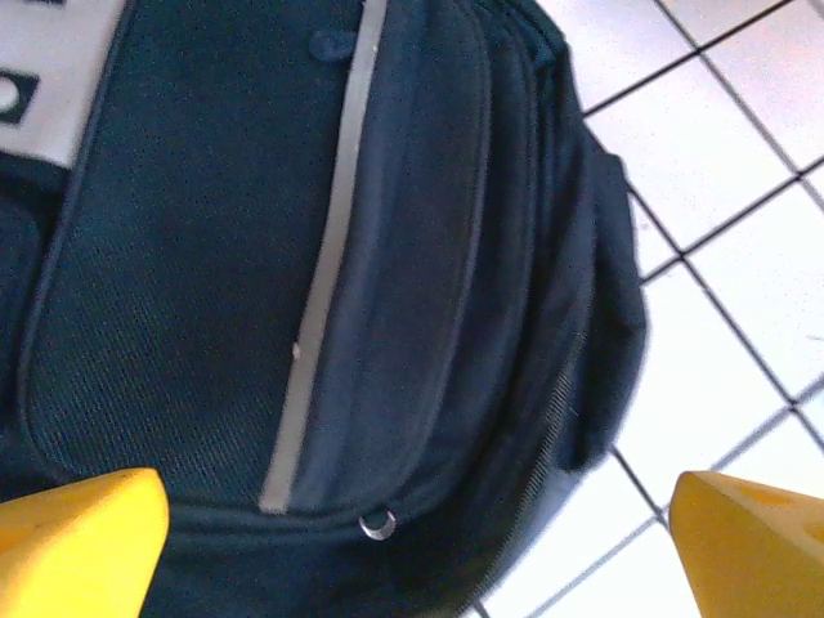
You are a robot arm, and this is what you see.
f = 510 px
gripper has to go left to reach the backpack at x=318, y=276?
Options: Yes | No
Yes
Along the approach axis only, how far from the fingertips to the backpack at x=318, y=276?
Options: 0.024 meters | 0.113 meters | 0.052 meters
0.113 meters
